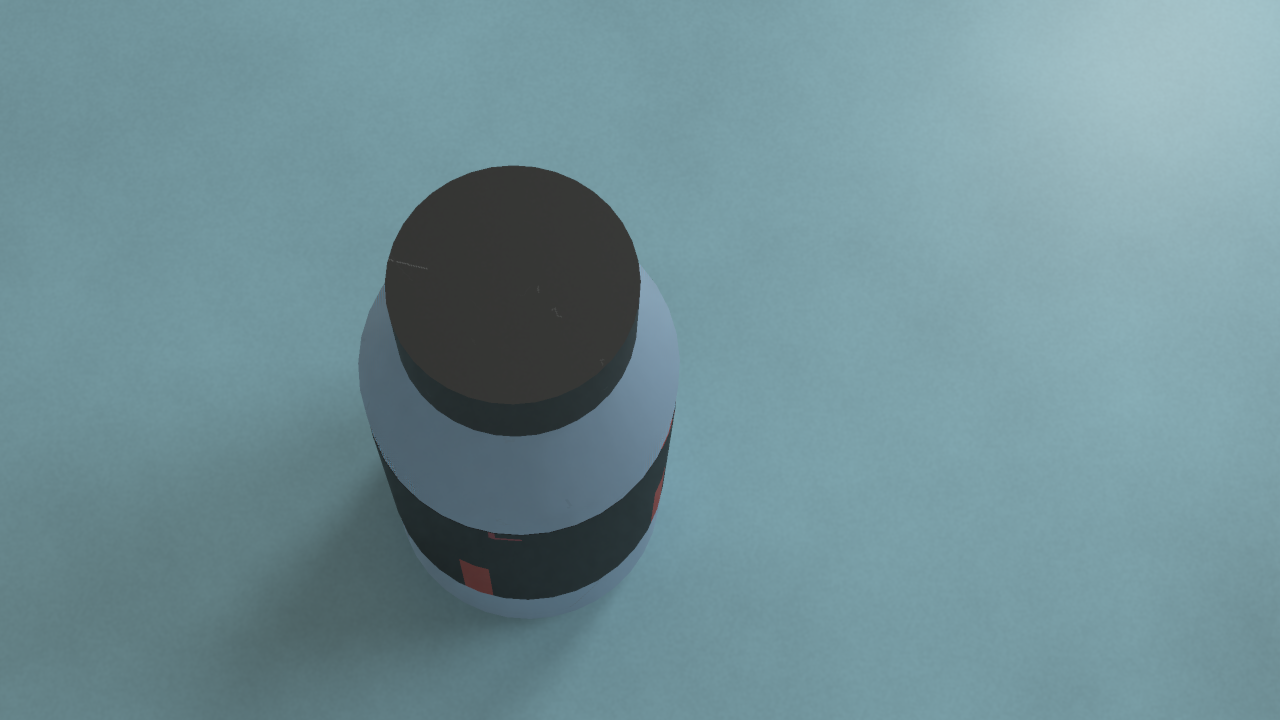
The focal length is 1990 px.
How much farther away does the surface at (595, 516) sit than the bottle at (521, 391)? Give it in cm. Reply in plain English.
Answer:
By about 3.5 cm.
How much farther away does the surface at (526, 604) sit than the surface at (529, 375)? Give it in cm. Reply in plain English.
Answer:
By about 7.5 cm.
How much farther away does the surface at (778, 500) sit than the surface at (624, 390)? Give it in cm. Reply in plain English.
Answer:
By about 7.6 cm.
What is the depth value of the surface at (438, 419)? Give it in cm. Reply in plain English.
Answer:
The camera is 24.3 cm from the surface at (438, 419).
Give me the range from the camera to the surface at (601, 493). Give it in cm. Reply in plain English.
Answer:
That's 25.4 cm.
